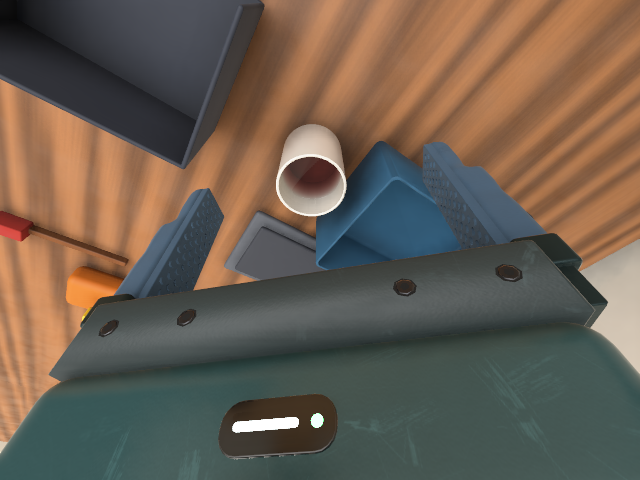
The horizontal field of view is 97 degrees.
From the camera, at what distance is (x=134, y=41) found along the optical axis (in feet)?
0.843

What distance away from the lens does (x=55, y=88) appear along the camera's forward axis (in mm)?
216

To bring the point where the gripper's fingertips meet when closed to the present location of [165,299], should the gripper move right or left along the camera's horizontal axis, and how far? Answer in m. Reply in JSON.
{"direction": "left", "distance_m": 0.037}

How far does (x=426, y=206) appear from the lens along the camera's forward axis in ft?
1.258

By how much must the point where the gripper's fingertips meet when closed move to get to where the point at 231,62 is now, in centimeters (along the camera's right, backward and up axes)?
(-6.6, -6.7, 10.7)

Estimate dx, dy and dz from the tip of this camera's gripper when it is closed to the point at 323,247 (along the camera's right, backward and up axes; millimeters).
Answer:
(7, -177, -39)

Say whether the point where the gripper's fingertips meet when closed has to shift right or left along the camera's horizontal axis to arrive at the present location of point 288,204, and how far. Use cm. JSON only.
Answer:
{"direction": "left", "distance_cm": 3.0}

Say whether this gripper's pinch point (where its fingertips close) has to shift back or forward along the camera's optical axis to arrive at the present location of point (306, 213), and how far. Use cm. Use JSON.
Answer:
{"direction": "forward", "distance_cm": 14.4}

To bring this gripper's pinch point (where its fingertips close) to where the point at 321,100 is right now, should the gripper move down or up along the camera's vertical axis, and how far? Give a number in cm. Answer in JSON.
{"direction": "up", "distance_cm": 11.8}

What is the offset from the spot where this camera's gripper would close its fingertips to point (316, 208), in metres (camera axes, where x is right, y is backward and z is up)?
(-0.001, -0.151, 0.004)

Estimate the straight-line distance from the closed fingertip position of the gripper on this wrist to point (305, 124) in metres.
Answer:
0.193

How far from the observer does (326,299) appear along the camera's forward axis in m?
0.062

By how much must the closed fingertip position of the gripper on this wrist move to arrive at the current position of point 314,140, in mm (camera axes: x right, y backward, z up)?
(-3, -125, 67)

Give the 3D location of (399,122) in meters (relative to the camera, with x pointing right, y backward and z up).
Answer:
(0.089, -0.314, 0.131)

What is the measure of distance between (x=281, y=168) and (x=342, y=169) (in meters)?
0.057

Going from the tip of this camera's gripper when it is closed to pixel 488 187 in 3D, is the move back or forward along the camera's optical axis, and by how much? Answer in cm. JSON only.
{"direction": "back", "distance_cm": 5.0}

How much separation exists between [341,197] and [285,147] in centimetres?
8.2

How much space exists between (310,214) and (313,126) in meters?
0.097

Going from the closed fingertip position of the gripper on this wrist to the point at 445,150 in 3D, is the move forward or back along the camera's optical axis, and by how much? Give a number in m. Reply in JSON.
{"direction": "back", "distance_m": 0.024}

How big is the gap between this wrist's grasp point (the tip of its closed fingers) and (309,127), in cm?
17.8
